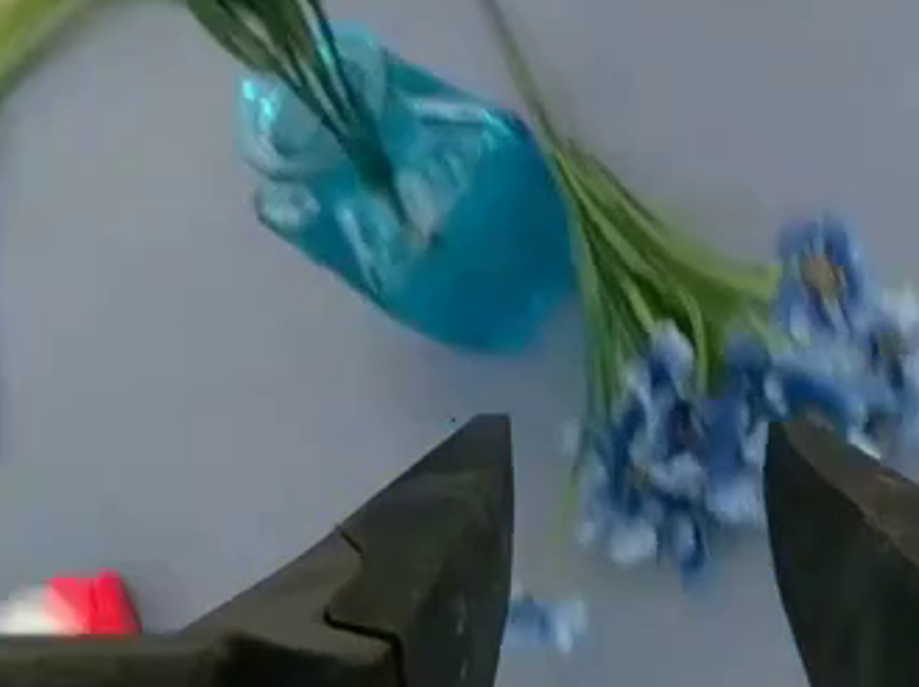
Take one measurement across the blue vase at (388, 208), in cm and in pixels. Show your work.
True size ≈ 6.6 cm
Edge pixels: (340, 277), (471, 92)
Size in the image = √((471 − 340)² + (277 − 92)²) = 227 px
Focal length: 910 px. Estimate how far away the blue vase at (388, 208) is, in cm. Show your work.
Depth = focal length × true size / size in the image = 910 × 6.6 / 227 = 26.5 cm
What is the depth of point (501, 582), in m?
0.09
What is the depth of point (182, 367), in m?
0.38
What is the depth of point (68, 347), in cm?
40.8
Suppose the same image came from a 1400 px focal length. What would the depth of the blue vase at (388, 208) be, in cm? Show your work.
Depth = focal length × true size / size in the image = 1400 × 6.6 / 227 = 40.7 cm
